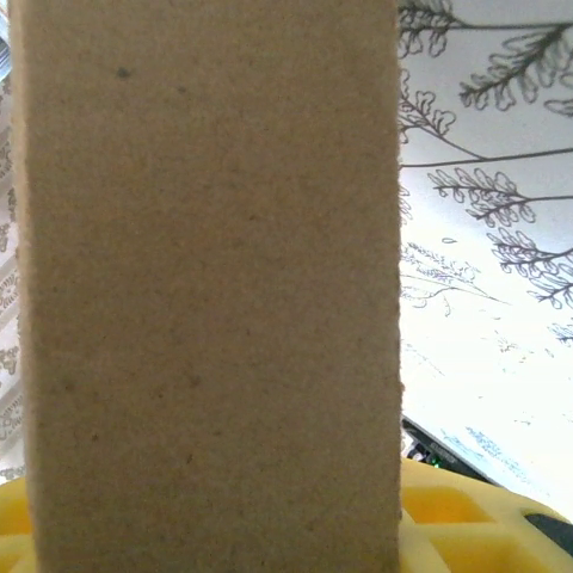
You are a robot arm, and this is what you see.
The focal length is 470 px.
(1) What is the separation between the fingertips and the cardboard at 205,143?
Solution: 6.7 cm from the fingertips.
